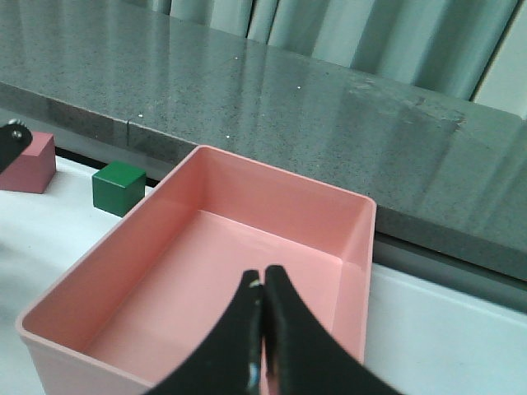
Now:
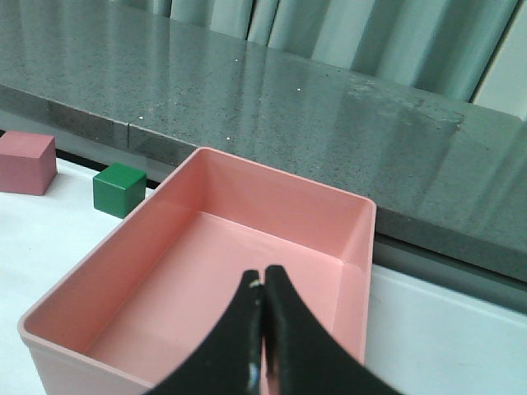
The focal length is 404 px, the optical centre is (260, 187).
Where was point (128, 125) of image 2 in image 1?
[127, 123]
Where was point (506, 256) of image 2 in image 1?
[507, 255]
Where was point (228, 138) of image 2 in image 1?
[228, 136]
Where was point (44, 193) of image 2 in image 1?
[43, 191]
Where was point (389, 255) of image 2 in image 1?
[389, 254]
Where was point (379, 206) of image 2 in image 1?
[379, 205]
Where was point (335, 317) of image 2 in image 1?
[335, 316]
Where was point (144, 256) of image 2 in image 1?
[144, 254]
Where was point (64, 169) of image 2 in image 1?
[64, 167]
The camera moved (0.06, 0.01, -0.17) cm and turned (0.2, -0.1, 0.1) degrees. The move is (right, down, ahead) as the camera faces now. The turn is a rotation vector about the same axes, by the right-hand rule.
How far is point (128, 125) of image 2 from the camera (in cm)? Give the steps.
In image 1: (127, 123)
Lens distortion: small
Corrected for the turn = (127, 123) rotated by (-0.2, 0.1, -0.1) degrees = (128, 125)
Disparity in x = 128 − 128 = 0 px, too small to triangulate
Depth by eye ≈ 55.9 cm
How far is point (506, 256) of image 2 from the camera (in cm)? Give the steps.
In image 1: (507, 255)
Lens distortion: small
Corrected for the turn = (507, 255) rotated by (-0.2, 0.1, -0.1) degrees = (508, 256)
Disparity in x = 508 − 506 = 2 px, too small to triangulate
Depth by eye ≈ 50.3 cm
